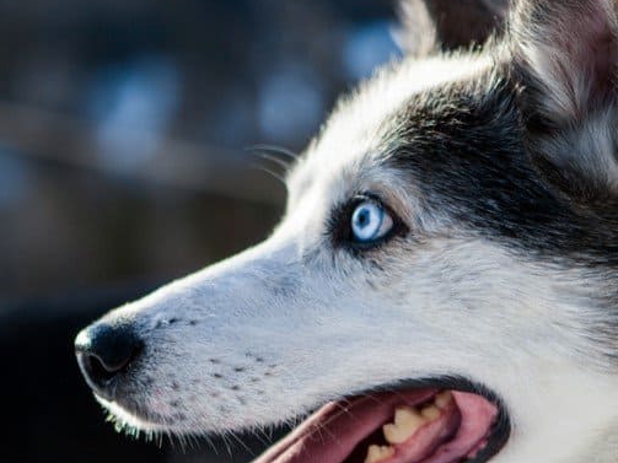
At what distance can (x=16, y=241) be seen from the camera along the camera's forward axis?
11.0m

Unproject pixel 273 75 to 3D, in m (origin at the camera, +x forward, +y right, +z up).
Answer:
(10.71, -0.27, 1.20)

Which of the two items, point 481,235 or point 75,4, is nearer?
point 481,235

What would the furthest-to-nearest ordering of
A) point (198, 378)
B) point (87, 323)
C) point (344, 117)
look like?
point (87, 323) → point (344, 117) → point (198, 378)

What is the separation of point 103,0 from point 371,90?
32.1ft

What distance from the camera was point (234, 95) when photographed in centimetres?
1090

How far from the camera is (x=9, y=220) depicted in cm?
1096

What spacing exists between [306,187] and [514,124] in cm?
34

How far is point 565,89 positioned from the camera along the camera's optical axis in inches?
72.7

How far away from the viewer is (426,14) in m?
2.38

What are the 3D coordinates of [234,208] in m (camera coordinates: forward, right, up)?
(10.92, -0.59, 0.18)

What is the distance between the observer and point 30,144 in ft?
35.8

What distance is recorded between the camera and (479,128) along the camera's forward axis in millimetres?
1919

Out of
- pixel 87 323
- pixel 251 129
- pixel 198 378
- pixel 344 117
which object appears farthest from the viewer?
pixel 251 129

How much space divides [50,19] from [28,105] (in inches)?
37.9

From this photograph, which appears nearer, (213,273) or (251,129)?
(213,273)

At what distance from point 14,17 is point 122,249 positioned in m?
2.30

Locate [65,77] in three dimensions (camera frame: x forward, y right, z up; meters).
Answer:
(11.47, -1.98, 1.25)

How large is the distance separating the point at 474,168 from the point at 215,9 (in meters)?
9.74

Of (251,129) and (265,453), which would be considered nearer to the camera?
(265,453)

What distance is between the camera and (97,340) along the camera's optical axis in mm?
1763

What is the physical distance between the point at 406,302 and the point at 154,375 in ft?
1.09

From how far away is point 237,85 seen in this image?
10937mm
